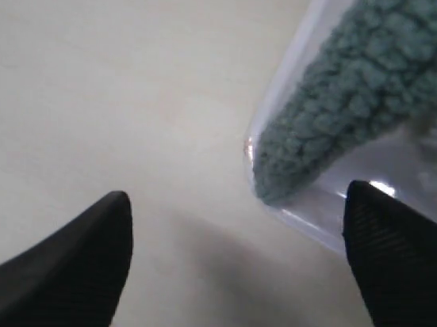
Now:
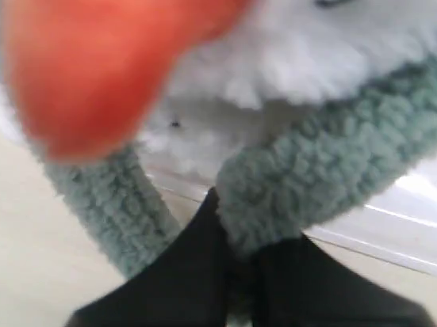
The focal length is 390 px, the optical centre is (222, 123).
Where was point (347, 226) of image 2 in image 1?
out of view
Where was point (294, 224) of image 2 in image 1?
moved
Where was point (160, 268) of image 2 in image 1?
on the gripper
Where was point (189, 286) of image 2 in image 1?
on the gripper
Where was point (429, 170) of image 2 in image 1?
out of view
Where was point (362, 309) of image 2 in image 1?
on the gripper
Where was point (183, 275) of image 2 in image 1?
on the gripper
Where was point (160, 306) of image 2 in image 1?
on the gripper
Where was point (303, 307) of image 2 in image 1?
on the gripper
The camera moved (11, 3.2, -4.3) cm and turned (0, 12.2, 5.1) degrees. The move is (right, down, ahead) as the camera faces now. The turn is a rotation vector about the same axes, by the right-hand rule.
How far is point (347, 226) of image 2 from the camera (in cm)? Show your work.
Same point in image 1: out of view, so can't triangulate
Depth: about 17.8 cm
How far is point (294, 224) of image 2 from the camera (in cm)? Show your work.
Same point in image 1: it moved, so can't triangulate
Depth: about 8.5 cm
